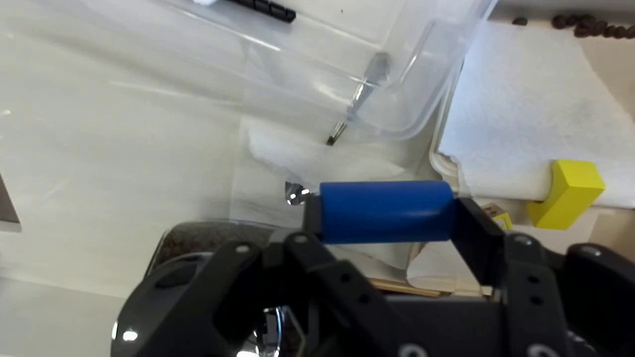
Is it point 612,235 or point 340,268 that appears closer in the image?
point 340,268

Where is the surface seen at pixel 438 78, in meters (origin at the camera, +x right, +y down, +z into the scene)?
(0.099, -0.085, 0.304)

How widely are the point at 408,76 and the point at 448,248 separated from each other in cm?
18.7

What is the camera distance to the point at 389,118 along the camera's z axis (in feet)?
1.08

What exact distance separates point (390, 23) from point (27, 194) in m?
0.45

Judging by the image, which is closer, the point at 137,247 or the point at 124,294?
the point at 137,247

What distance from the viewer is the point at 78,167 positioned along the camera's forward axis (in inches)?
15.79

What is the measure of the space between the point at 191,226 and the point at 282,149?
14.2 centimetres

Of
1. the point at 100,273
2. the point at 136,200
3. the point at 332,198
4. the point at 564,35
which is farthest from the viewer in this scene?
the point at 100,273

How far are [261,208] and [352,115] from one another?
0.484ft

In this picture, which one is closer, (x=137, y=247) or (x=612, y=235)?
(x=612, y=235)

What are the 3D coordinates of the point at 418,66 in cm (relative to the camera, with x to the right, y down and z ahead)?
(8.2, -9.4, 30.3)

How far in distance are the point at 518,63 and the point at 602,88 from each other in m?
0.07

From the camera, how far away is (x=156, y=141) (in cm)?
37.1

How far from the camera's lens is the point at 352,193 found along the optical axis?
16.0 cm

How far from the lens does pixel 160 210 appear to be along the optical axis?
1.383 ft

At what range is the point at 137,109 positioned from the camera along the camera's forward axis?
354 mm

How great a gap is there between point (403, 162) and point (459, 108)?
0.07 metres

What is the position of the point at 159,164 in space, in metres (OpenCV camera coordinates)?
(-0.170, -0.017, 0.387)

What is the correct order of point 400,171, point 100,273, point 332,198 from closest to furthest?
point 332,198 < point 400,171 < point 100,273

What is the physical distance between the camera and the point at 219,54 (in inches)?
12.49

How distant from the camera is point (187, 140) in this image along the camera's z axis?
1.202 feet

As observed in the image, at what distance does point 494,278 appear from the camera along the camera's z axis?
0.13 metres
